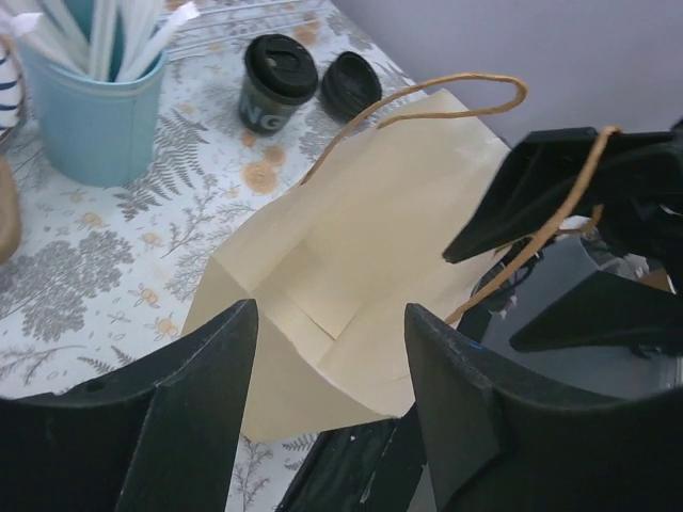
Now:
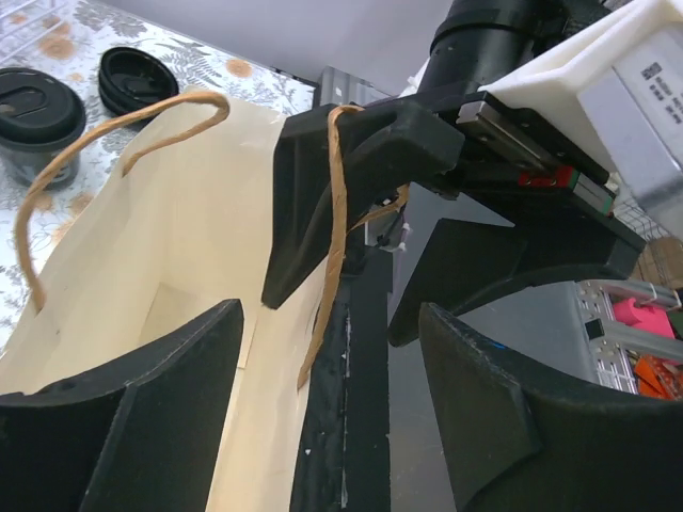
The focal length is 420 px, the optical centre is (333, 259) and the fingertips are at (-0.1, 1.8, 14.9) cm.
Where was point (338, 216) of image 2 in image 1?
[565, 206]
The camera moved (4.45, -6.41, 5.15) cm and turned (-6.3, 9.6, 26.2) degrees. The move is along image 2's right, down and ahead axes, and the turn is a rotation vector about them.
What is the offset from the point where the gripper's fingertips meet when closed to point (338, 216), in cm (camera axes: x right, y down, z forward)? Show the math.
In image 1: (565, 206)
Lens distortion: small
With the camera's turn undone = (565, 206) rotated by (6.3, -9.6, -26.2) degrees = (434, 86)
Shift in y = 86 − 216 = -130 px
Pixels from centre = 86 − 259 = -173 px
Depth = (focal length × move down − pixels from centre × move ahead) / shift = (420 × (-6.41) − (-173) × 5.15) / (-130) = (-2692.2 − (-890.95)) / (-130) = -1801.25 / (-130) = 13.9 cm
Right of the camera = (x − centre x) × depth / focal length = (338 − 333) × 13.9 / 420 = 0.2 cm
Down from the camera = (y − centre y) × depth / focal length = (216 − 259) × 13.9 / 420 = -1.4 cm
From the fingertips = (right, down, depth) − fingertips = (0.2, -1.4, 13.9) − (-0.1, 1.8, 14.9) = (0.3, -3.2, -1.0) cm
Between the fingers? no
